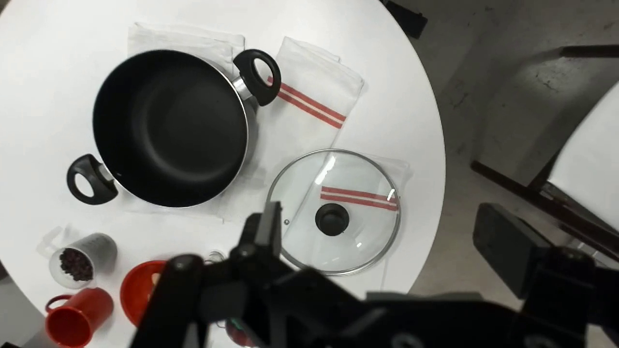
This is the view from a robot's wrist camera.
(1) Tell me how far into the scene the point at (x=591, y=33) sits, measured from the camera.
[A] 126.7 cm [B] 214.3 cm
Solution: [A] 126.7 cm
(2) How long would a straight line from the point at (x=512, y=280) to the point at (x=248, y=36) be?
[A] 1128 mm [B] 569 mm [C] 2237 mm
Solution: [B] 569 mm
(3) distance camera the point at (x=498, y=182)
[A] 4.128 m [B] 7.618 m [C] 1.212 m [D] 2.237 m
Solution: [C] 1.212 m
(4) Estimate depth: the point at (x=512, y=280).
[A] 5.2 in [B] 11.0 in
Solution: [A] 5.2 in
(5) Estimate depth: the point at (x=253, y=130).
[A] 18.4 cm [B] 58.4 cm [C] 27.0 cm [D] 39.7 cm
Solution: [B] 58.4 cm
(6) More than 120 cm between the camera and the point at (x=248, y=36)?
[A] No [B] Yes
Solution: [A] No
